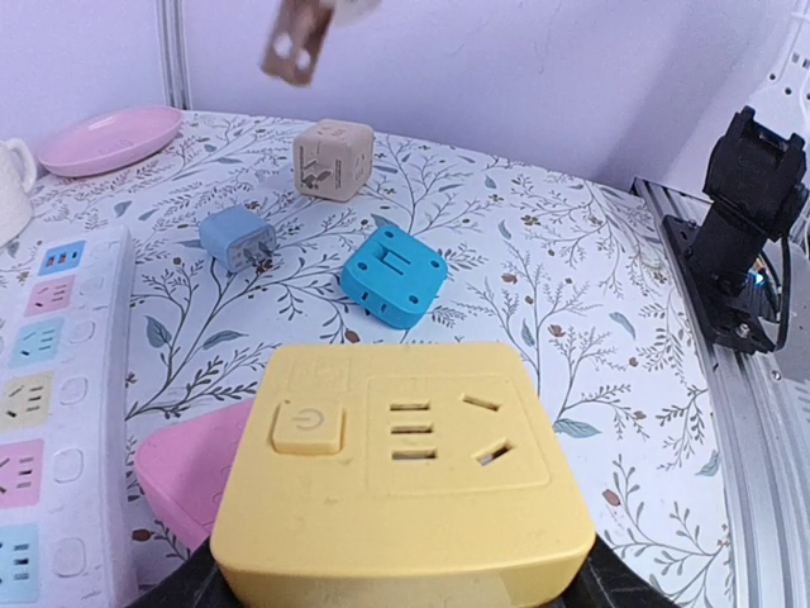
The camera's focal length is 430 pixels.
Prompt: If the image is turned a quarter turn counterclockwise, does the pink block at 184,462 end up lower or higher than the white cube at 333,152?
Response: lower

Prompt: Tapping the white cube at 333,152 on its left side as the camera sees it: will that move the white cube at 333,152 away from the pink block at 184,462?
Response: yes

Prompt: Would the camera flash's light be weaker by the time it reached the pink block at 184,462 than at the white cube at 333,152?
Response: no

